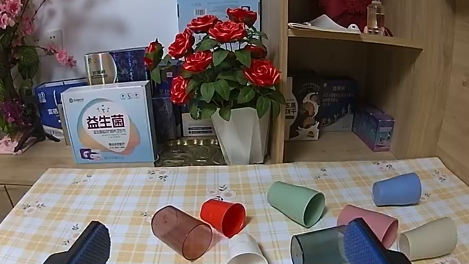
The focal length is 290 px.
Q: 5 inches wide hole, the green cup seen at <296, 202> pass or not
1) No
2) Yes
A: 2) Yes
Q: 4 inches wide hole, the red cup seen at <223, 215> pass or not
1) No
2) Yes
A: 2) Yes
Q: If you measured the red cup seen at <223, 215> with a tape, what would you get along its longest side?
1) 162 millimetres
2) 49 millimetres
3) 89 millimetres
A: 3) 89 millimetres
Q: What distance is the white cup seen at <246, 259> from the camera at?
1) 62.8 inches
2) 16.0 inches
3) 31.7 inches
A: 2) 16.0 inches
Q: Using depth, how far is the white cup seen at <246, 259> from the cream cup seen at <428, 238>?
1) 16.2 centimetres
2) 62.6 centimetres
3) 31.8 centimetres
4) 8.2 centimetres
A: 3) 31.8 centimetres
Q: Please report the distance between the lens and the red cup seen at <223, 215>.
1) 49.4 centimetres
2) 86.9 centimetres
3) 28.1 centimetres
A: 1) 49.4 centimetres
